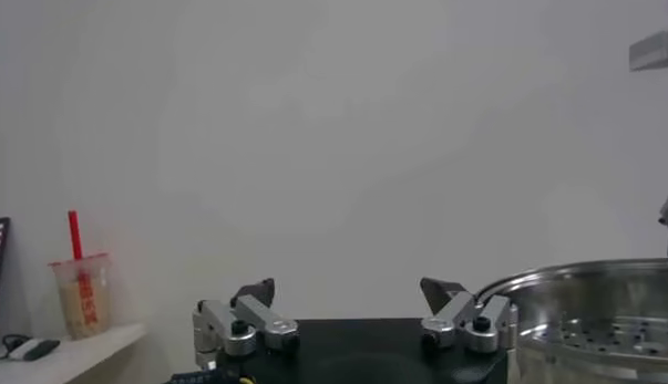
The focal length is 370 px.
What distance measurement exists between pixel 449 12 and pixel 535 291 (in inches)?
19.17

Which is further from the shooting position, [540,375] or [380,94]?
[380,94]

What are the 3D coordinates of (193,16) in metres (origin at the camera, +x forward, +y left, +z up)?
(0.690, 0.267, 0.334)

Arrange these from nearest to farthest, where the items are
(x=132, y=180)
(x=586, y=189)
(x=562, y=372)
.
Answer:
(x=562, y=372)
(x=586, y=189)
(x=132, y=180)

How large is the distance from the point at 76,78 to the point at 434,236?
0.75 m

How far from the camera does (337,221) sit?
0.66 metres

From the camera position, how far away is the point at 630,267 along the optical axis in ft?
1.47

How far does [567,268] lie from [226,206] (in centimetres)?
55.3

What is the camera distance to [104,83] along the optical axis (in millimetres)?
703

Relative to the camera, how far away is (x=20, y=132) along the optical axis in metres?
0.72

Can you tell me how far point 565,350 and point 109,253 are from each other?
0.75 m

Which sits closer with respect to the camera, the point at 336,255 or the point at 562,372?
the point at 562,372

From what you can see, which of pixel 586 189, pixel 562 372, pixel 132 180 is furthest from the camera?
pixel 132 180

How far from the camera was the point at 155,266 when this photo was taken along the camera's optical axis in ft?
2.26

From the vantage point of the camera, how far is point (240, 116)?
0.68 meters

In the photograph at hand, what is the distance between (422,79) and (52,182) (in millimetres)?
742

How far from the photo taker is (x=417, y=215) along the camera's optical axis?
0.65 metres

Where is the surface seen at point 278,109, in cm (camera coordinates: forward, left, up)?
(67.4, 10.3, 15.3)

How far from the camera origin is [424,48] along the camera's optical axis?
654 millimetres

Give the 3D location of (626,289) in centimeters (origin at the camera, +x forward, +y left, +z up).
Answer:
(44.7, -36.2, -12.0)

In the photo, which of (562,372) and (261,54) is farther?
(261,54)

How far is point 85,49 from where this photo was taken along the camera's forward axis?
0.71 m

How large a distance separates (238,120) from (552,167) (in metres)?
0.57
